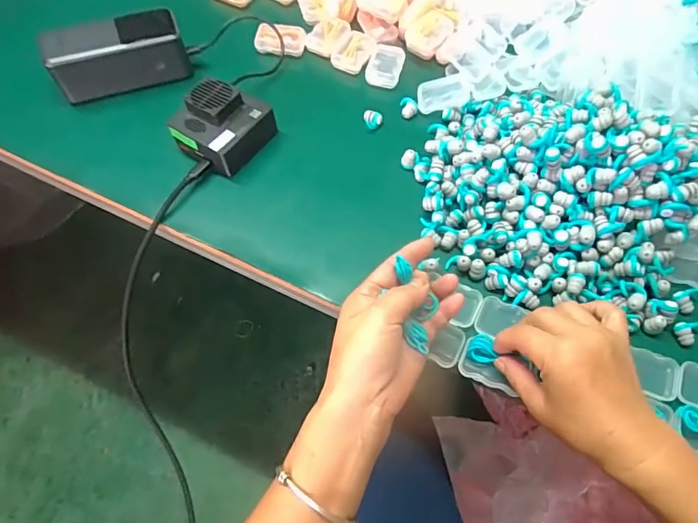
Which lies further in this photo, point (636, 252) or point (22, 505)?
point (22, 505)

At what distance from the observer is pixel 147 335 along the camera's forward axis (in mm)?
1162

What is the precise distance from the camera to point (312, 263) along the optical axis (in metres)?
0.431

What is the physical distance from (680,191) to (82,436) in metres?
1.214

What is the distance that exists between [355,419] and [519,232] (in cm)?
22.3

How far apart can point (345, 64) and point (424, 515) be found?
50.3cm

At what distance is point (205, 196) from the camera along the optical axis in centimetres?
46.3

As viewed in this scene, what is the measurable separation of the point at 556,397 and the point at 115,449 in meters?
1.047

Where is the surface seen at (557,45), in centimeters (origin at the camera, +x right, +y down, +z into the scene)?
(23.8, -24.4, 52.4)

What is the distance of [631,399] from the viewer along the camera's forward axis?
0.279 m

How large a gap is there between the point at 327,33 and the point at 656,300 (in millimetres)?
451

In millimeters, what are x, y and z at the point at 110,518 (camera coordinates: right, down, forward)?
(-502, 550, 996)

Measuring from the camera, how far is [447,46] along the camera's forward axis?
21.22 inches

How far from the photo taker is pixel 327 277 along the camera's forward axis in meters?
0.422

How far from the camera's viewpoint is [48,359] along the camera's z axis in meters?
1.180

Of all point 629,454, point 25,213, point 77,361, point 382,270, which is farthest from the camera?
point 25,213

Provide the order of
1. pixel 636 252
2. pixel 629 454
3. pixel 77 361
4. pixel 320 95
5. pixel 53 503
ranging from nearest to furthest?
pixel 629 454
pixel 636 252
pixel 320 95
pixel 53 503
pixel 77 361

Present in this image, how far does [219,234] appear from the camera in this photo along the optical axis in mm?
444

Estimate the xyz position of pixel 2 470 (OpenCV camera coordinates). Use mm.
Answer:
(-760, 467, 1067)

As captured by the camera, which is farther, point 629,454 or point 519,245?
point 519,245

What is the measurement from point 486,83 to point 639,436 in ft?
1.298

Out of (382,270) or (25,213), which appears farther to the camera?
(25,213)

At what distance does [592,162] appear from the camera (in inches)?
14.96
